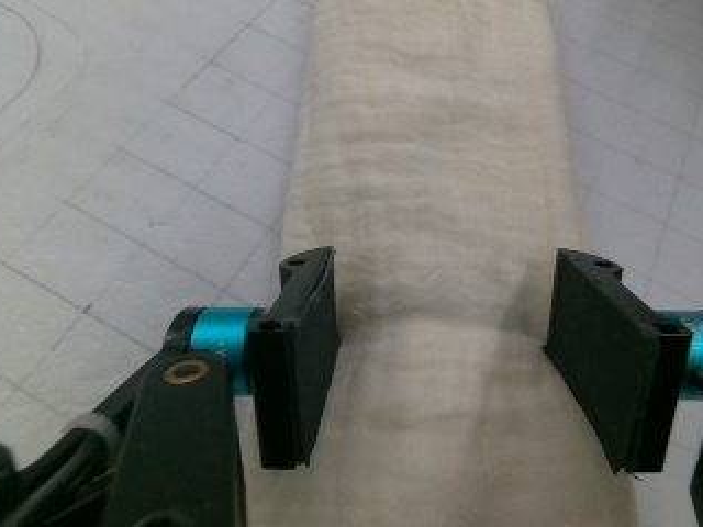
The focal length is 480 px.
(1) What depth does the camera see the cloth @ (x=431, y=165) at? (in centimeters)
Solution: 10.3 centimeters
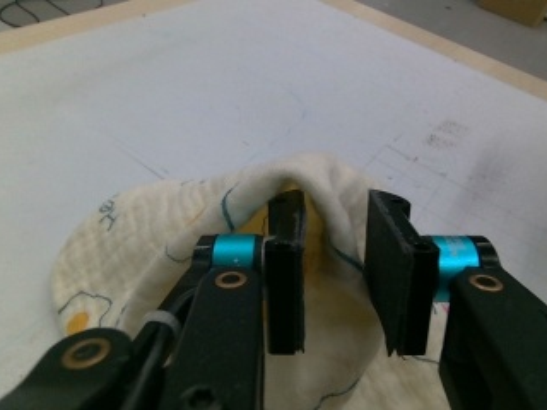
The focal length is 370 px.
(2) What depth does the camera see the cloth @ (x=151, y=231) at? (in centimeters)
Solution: 16.7 centimeters
